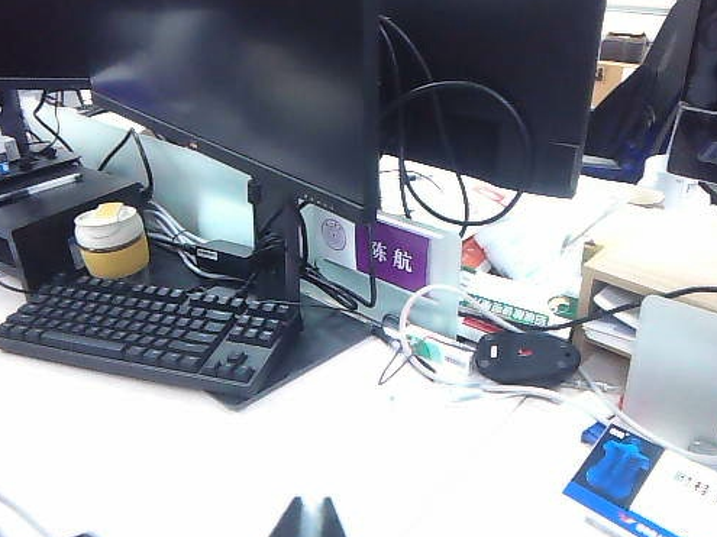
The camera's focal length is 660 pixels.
**Question:** Distance of the spot at pixel column 212, row 462 relative to the black keyboard located at column 145, row 330 (inches)?
**Answer:** 8.0

**Question:** So is the tape roll located at column 112, row 239 further from the camera than 55 inches, would you say?
**Answer:** No

**Question:** Is the black keyboard located at column 145, row 330 nearer to the point the photo was taken from than the spot at pixel column 212, row 462?
**Answer:** No

**Question:** Is the mouse located at column 526, row 355 at less than 60 inches from the camera?
**Answer:** Yes

**Question:** What's the spatial distance between the mouse located at column 526, row 355 and the tape roll located at column 112, row 239 (inches)?
**Answer:** 21.3

**Question:** Determine whether the spot at pixel column 204, row 117 is positioned at a distance of less than 14 inches from the camera.
**Answer:** No

**Question:** Let me know the depth of the spot at pixel column 394, row 362. I need it in inches.
**Answer:** 31.1

